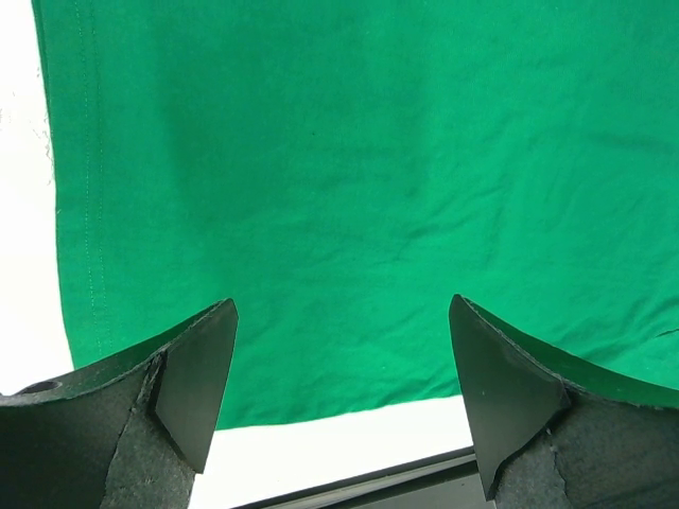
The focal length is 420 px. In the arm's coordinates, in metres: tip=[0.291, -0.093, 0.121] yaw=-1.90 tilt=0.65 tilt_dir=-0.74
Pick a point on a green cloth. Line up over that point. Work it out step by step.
Green cloth: pixel (343, 164)
Where the gripper would land: (290, 238)
Error right in the picture ≈ 0.033 m
Error up in the picture ≈ 0.042 m
Picture right, in the arm's axes = (cos(yaw), sin(yaw)) = (cos(-1.90), sin(-1.90)) = (-0.323, -0.946)
Picture up, in the arm's axes = (-sin(yaw), cos(yaw)) = (0.946, -0.323)
Move = error right × picture right + error up × picture up = 0.033 × (-0.323, -0.946) + 0.042 × (0.946, -0.323) = (0.029, -0.045) m
New position = tip + move = (0.291, -0.093) + (0.029, -0.045) = (0.320, -0.138) m
Distance to move = √(0.029² + (-0.045)²) = 0.054 m
Lined up to begin with (within 0.02 m)? 0.054 ≥ 0.02, so no
